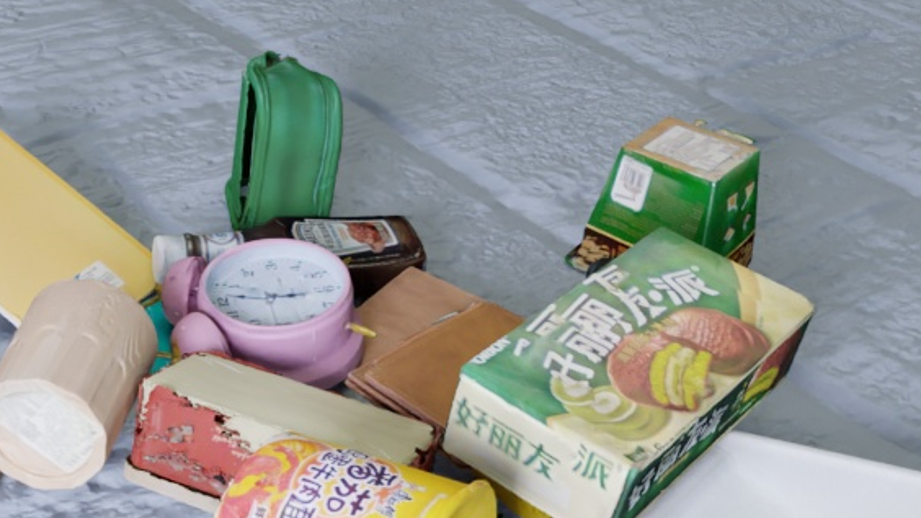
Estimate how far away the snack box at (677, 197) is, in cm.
113.9
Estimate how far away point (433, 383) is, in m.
0.920
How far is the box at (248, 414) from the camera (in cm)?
87.1
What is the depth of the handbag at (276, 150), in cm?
115.8
